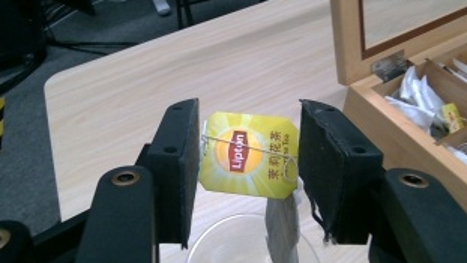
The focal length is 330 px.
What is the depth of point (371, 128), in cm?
27.7
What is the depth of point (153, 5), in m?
1.883
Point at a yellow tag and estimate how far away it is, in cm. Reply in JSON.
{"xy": [250, 154], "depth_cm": 10.7}
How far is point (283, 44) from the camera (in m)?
0.455
